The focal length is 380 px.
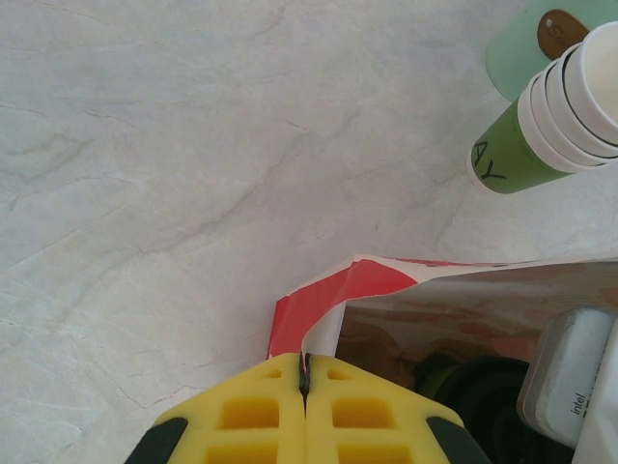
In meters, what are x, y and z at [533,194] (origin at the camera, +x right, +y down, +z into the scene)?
(0.245, -0.041, 0.401)

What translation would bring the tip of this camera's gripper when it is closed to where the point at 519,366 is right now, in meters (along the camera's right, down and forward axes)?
(0.121, 0.040, 0.118)

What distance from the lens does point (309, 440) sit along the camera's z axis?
6.1cm

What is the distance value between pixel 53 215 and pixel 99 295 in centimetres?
8.2

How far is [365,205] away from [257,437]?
1.057 feet

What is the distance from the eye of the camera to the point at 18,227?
0.318 meters

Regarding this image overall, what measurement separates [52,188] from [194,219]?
12.5 cm

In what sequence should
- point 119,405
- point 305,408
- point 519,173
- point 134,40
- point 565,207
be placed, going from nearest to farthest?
1. point 305,408
2. point 119,405
3. point 519,173
4. point 134,40
5. point 565,207

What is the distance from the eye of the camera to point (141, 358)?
1.020 ft

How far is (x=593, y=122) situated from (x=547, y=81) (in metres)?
0.047

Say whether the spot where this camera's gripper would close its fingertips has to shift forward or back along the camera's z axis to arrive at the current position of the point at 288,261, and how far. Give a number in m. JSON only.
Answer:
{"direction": "forward", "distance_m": 0.254}

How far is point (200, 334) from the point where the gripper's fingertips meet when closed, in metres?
0.251

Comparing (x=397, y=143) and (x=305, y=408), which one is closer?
(x=305, y=408)

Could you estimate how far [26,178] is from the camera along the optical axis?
0.328m

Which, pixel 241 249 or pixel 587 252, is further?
pixel 587 252

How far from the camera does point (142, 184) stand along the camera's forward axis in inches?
13.46

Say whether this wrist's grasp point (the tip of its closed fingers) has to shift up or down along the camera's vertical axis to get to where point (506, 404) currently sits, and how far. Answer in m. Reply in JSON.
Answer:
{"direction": "down", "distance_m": 0.057}

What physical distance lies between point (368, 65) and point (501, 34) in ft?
0.502

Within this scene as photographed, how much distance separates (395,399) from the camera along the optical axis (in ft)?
0.228

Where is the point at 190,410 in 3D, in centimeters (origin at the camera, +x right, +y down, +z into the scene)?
(-2.0, 3.1, 6.6)

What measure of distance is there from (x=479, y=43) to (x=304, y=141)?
0.246 metres

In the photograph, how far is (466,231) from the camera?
380 mm

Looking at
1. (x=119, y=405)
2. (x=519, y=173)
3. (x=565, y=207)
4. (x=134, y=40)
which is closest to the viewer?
(x=119, y=405)

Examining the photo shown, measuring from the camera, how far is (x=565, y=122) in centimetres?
26.2

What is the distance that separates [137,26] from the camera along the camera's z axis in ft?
1.227

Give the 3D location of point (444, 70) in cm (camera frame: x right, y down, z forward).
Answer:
(15.7, -18.1, 41.8)
